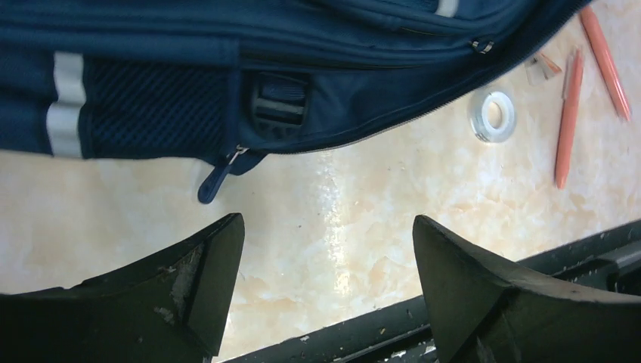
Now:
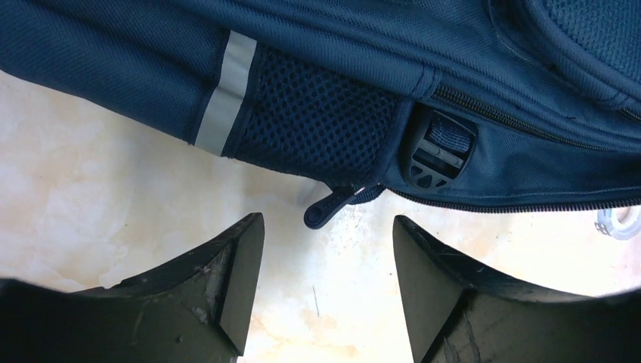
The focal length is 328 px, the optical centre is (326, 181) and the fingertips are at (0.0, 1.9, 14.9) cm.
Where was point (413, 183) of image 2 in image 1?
[271, 138]
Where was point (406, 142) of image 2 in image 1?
[247, 105]
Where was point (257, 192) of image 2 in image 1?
[150, 188]
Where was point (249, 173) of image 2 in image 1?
[138, 172]
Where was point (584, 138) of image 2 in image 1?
[393, 60]
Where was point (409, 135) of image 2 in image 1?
[247, 98]
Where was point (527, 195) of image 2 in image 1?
[372, 120]
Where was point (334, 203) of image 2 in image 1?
[217, 177]
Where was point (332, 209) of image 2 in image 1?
[216, 181]
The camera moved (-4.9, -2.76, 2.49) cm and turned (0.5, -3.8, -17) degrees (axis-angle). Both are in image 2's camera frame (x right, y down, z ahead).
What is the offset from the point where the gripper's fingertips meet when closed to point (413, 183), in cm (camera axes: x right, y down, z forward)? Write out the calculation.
Match in image 1: (271, 138)
Lens distortion: small
With the camera's turn undone = (271, 138) rotated by (-0.5, 3.8, 17) degrees = (307, 130)
Parallax in x = 307 - 413 = -106 px
Pixels from centre = 307 - 326 = -19 px
Depth = (focal length × move right - pixels from centre × move ahead) / parallax = (328 × (-4.9) - (-19) × 2.49) / (-106) = (-1607.2 - (-47.31)) / (-106) = -1559.89 / (-106) = 14.7 cm
Right of the camera = (x - centre x) × depth / focal length = (413 - 326) × 14.7 / 328 = 3.9 cm
Down from the camera = (y - centre y) × depth / focal length = (183 - 181) × 14.7 / 328 = 0.1 cm
From the fingertips = (right, down, depth) - fingertips = (3.9, 0.1, 14.7) - (0.0, 1.9, 14.9) = (3.9, -1.8, -0.2) cm
Between the fingers? maybe
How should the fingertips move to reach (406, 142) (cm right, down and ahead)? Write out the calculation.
Match in image 1: (247, 105)
Lens distortion: small
With the camera's turn undone = (247, 105) rotated by (-0.5, 3.8, 17) degrees = (294, 92)
Parallax in x = 294 - 406 = -112 px
Pixels from centre = 294 - 326 = -32 px
Depth = (focal length × move right - pixels from centre × move ahead) / parallax = (328 × (-4.9) - (-32) × 2.49) / (-112) = (-1607.2 - (-79.68)) / (-112) = -1527.52 / (-112) = 13.6 cm
Right of the camera = (x - centre x) × depth / focal length = (406 - 326) × 13.6 / 328 = 3.3 cm
Down from the camera = (y - centre y) × depth / focal length = (142 - 181) × 13.6 / 328 = -1.6 cm
From the fingertips = (right, down, depth) - fingertips = (3.3, -1.6, 13.6) - (0.0, 1.9, 14.9) = (3.3, -3.5, -1.3) cm
Between the fingers? no
